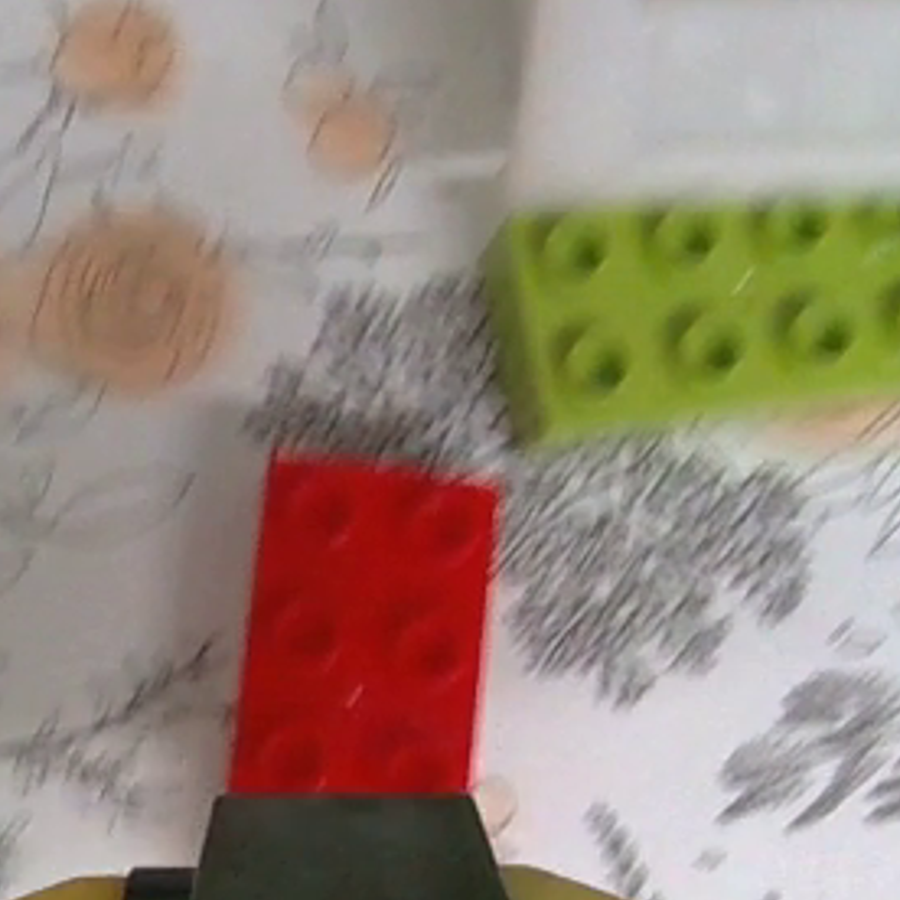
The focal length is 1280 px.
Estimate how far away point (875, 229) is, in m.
0.177
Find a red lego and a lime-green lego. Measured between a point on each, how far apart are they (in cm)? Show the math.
Red lego: at (376, 555), depth ≈ 16.7 cm
Lime-green lego: at (644, 317), depth ≈ 17.4 cm
Gap in the image plane ≈ 4.9 cm
Depth gap = 17.4 - 16.7 = 0.7 cm
Straight-line distance = √(gap in the image plane² + depth gap²) = √(4.9² + 0.7²) = 4.9 cm
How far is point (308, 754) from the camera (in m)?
0.162
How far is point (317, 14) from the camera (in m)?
0.200
